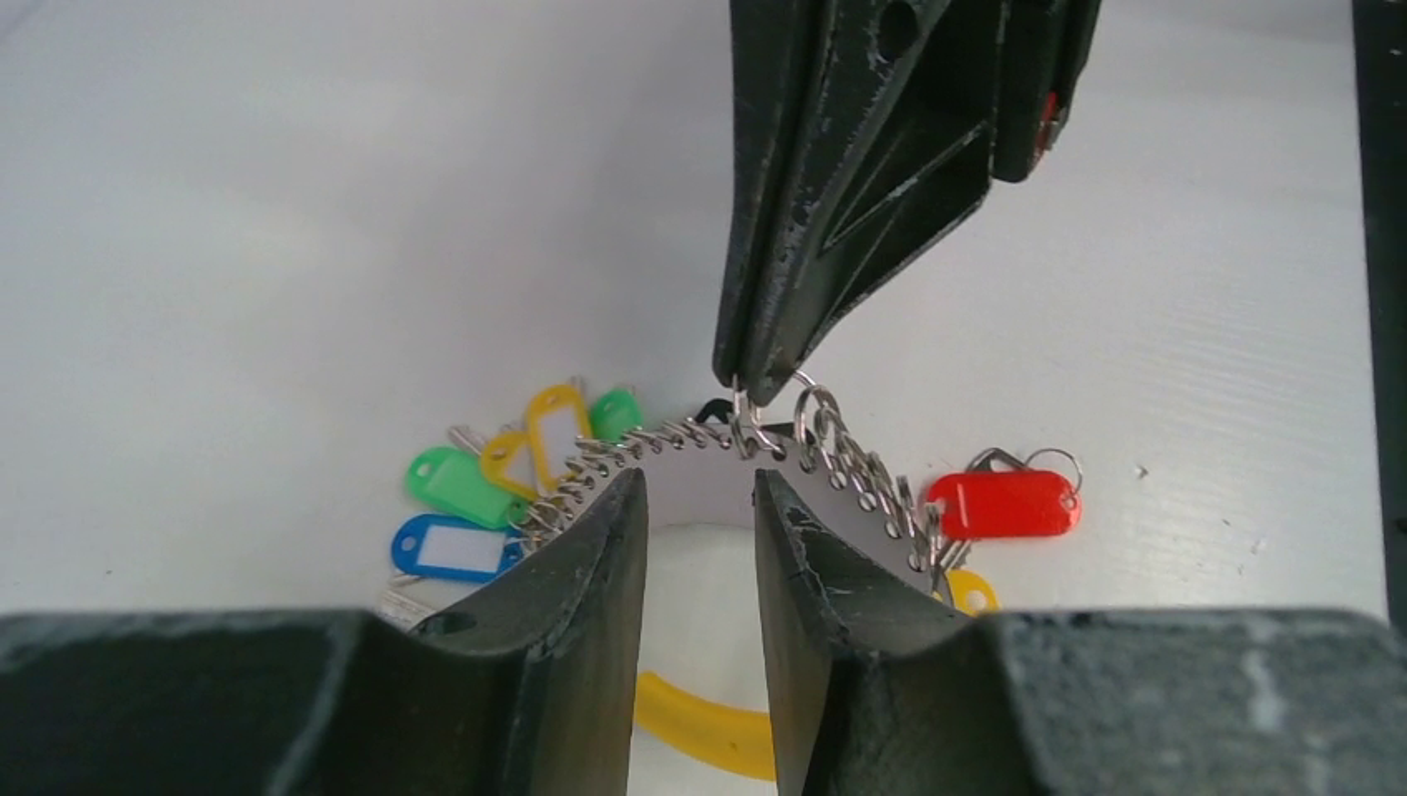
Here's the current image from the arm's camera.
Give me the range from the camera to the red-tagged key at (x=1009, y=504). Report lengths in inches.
Maybe 9.1 in.
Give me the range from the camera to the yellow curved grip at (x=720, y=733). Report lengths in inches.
Maybe 7.9 in.
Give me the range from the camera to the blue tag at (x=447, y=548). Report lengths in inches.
Maybe 9.9 in.
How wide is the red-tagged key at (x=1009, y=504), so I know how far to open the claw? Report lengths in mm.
Probably around 22 mm.
